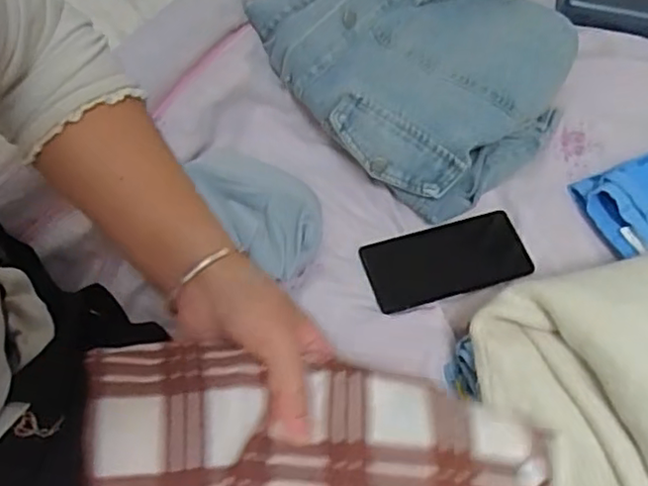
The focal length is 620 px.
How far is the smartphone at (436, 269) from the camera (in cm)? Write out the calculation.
Opposite edges: (369, 283), (521, 240)
Actual size across the line of sight ≈ 16.3 cm
Size in the image = √((521 − 369)² + (283 − 240)²) = 158 px
Depth = focal length × actual size / size in the image = 620 × 16.3 / 158 = 64.0 cm
